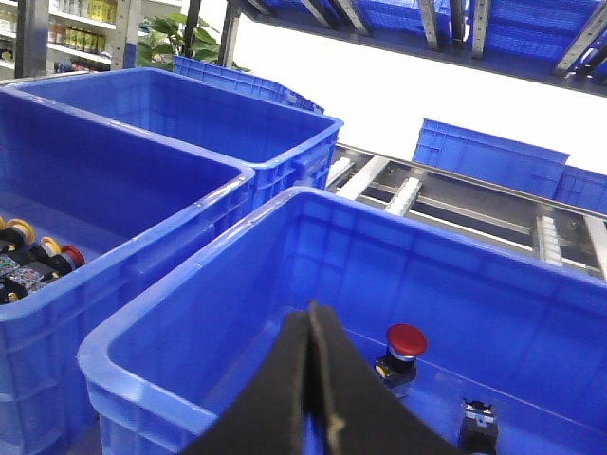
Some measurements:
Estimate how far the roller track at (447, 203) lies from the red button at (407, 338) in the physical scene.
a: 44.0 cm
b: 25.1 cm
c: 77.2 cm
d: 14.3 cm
c
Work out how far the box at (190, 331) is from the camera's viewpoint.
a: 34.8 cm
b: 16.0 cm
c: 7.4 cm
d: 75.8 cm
a
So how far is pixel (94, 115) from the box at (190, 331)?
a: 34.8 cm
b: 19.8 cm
a
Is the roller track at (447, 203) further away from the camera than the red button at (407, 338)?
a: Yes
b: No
a
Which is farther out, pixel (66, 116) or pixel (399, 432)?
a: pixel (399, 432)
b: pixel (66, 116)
b
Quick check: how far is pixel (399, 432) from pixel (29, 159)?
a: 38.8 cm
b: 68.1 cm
b
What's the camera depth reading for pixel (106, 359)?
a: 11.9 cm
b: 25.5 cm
b
